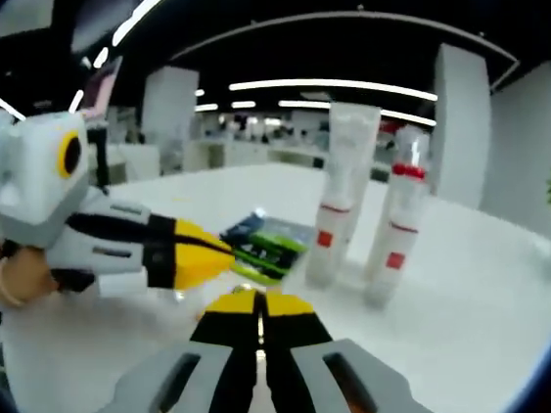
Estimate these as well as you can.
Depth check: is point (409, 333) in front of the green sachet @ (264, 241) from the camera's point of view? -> Yes
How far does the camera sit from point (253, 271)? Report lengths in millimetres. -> Its depth is about 222 mm.
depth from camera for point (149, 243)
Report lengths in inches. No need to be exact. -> Approximately 5 in.
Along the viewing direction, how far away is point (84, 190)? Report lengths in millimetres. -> 107 mm or so.
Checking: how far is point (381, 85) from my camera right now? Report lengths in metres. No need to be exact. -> Point (381, 85) sits about 3.58 m away.
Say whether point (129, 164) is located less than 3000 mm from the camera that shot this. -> Yes
